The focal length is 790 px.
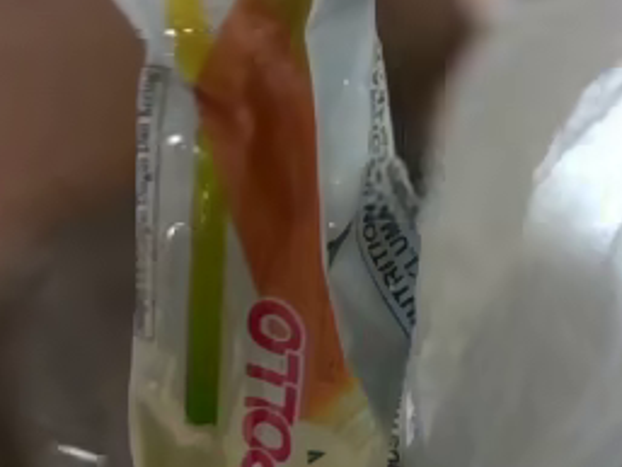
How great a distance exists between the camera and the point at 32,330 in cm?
23.2

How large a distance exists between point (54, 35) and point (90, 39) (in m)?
0.01

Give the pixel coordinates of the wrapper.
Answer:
(250, 298)

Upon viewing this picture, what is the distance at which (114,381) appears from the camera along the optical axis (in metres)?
0.23

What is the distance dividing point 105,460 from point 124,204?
0.07 metres

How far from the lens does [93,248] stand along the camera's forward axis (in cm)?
23.5

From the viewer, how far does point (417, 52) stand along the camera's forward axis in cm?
24.1

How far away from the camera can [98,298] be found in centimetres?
23.3

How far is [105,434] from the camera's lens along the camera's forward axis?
0.23 m

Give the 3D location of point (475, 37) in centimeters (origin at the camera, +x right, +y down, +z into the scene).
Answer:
(5.1, -6.0, 24.0)

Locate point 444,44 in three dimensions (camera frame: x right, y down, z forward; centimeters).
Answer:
(4.1, -5.7, 24.1)

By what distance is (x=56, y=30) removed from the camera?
0.25 meters

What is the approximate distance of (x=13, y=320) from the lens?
233 millimetres
